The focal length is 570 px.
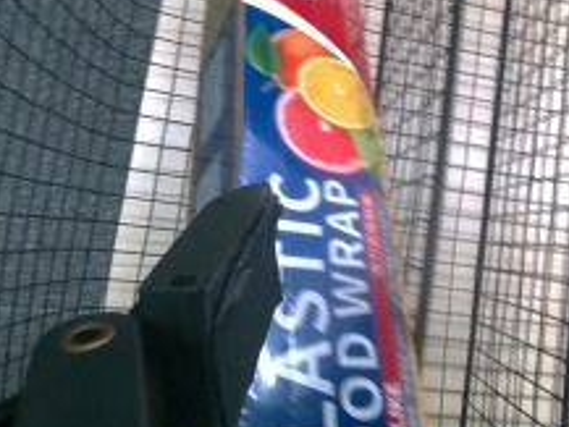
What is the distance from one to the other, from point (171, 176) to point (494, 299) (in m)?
0.193

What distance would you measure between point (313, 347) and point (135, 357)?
0.076 meters

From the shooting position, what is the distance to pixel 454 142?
0.317 metres

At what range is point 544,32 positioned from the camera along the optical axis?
0.324 m

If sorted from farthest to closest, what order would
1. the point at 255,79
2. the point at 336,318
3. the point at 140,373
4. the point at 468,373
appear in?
the point at 468,373
the point at 255,79
the point at 336,318
the point at 140,373

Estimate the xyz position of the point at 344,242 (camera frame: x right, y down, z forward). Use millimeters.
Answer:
(17, 8, 154)

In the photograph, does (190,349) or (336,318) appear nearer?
(190,349)

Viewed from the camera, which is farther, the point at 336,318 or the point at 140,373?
the point at 336,318

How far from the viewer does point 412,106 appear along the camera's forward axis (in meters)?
0.318

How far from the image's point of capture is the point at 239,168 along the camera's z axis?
15.8cm

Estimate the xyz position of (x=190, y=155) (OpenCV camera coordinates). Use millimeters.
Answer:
(-49, -31, 313)

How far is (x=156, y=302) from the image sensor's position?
0.071 m

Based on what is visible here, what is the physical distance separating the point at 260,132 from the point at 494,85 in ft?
0.682

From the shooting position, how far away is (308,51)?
19.0 cm

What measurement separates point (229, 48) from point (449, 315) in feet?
0.659

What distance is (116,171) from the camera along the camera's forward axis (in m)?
0.309

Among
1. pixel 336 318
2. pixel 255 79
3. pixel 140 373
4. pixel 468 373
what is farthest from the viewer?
pixel 468 373

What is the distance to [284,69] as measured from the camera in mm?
181

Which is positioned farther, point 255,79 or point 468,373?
point 468,373

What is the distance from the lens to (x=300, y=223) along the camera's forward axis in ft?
0.500

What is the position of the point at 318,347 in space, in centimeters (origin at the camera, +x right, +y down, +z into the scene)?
(0.9, 3.2, 13.7)

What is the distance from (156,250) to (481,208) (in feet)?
0.591

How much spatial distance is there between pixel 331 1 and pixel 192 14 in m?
0.126
